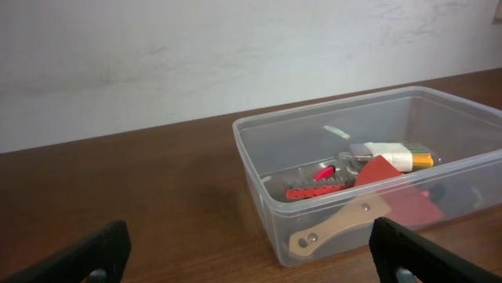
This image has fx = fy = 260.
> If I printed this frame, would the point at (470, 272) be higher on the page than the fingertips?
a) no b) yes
a
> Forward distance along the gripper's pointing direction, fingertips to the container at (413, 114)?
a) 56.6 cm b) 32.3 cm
b
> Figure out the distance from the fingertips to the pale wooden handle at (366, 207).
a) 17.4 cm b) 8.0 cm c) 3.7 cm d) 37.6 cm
a
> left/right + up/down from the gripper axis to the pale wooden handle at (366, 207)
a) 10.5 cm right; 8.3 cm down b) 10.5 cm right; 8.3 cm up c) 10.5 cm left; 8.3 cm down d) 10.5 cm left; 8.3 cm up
a
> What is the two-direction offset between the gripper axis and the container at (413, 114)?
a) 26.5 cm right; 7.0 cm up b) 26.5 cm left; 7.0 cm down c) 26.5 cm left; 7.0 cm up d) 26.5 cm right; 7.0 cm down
d
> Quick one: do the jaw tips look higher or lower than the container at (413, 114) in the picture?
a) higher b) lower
b
